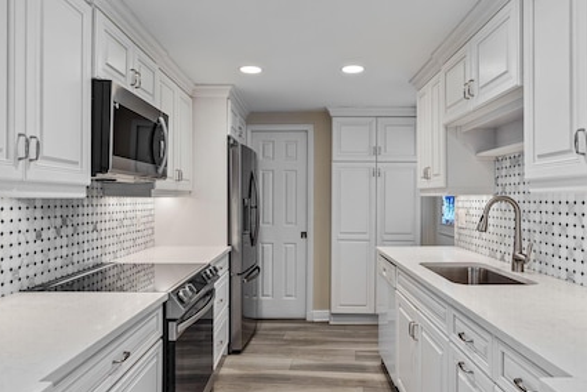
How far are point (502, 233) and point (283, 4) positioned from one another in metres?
1.87

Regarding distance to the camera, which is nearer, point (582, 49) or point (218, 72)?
point (582, 49)

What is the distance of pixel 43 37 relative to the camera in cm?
164

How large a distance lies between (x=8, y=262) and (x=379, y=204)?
3392 millimetres

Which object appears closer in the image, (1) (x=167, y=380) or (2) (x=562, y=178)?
(2) (x=562, y=178)

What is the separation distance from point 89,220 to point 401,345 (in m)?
2.00

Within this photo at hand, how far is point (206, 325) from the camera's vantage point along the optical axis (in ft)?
8.14

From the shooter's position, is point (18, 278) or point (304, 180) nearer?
point (18, 278)

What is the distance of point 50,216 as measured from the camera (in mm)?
2189

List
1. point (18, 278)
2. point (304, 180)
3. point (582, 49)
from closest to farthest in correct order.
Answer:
point (582, 49) → point (18, 278) → point (304, 180)

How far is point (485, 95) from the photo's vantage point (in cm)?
216

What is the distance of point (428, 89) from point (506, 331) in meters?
2.26

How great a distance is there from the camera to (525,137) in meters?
1.77

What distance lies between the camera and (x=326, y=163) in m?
4.80

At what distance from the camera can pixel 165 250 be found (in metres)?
3.44

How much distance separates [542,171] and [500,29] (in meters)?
0.74

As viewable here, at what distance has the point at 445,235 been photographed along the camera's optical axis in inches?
169

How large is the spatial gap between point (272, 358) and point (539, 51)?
9.70 feet

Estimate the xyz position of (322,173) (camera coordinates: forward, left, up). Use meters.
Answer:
(4.81, -0.32, 0.25)

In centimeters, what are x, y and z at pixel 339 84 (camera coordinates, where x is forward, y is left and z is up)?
(368, -39, 93)

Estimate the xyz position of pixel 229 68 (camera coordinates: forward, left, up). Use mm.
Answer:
(3223, 457, 930)

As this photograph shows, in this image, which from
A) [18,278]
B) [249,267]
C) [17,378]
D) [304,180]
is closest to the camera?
[17,378]

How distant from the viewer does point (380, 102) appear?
432 cm
